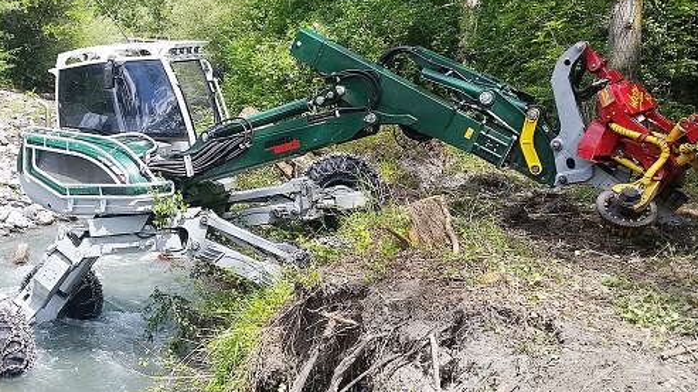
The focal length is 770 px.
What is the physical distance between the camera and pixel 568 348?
420 centimetres

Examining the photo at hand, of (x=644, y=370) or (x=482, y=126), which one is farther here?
(x=482, y=126)

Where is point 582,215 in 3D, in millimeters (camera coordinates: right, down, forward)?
(2011, 171, 6647)

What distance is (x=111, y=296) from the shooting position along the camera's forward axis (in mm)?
9135

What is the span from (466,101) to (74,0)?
1955 cm

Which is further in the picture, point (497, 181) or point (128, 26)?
point (128, 26)

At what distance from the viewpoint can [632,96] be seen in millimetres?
5844

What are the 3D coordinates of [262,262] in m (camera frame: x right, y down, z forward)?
(-0.73, 0.56, 6.48)

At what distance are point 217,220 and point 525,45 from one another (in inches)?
284

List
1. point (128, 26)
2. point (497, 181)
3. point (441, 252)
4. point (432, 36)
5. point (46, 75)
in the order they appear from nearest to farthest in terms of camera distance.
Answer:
point (441, 252) → point (497, 181) → point (432, 36) → point (46, 75) → point (128, 26)

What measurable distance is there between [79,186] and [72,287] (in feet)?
4.15

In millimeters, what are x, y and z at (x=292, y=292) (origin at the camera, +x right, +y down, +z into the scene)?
(-408, 694, 5563)

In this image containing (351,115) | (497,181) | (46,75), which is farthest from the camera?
(46,75)

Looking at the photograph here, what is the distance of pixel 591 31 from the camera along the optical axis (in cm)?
1078

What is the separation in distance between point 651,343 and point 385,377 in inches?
58.7

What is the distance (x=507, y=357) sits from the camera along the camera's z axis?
4.15 m

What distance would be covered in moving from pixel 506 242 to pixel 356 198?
1.80 meters

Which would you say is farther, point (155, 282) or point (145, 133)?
point (155, 282)

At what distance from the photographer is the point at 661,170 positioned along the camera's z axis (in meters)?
5.66

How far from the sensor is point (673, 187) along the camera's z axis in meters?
5.88

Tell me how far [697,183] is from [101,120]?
6.29 m

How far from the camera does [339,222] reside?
24.1 feet

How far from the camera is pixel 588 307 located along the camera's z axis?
4677 mm
